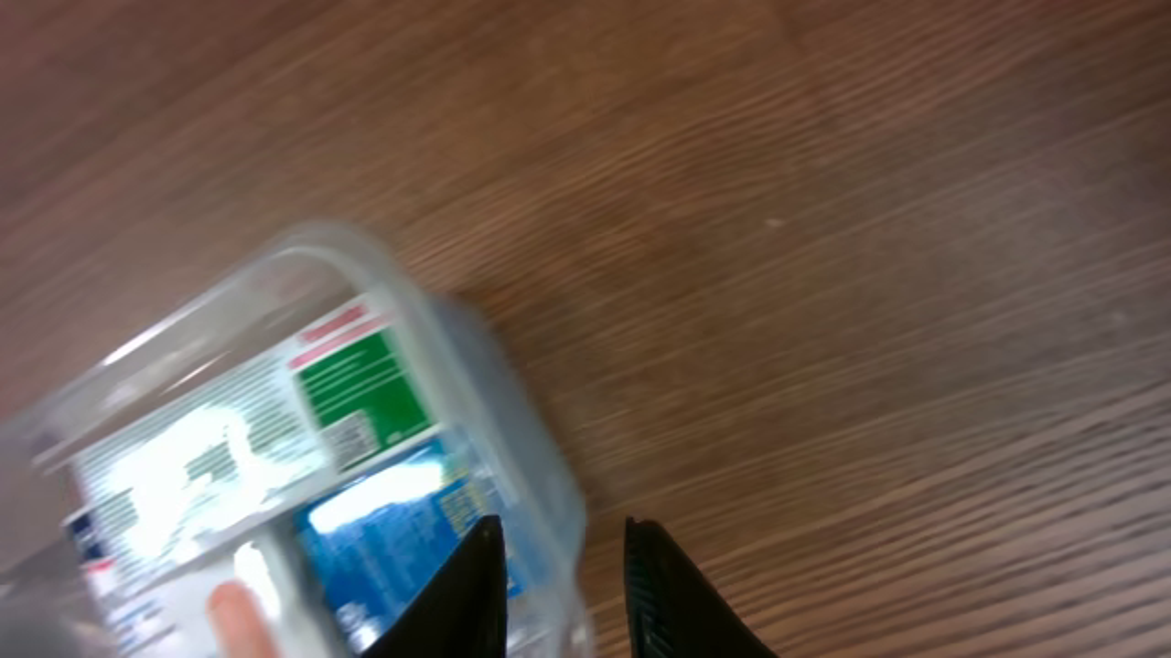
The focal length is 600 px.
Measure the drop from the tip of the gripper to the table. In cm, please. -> 13.8
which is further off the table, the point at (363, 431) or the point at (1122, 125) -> point at (363, 431)
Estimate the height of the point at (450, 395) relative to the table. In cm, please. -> 6.7
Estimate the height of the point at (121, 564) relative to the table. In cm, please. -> 7.1
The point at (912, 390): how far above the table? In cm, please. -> 0.0
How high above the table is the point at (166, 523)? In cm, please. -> 7.0
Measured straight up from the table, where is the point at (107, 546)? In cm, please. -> 7.1
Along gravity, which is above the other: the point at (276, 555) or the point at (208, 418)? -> point at (208, 418)
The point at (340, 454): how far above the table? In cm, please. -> 7.0
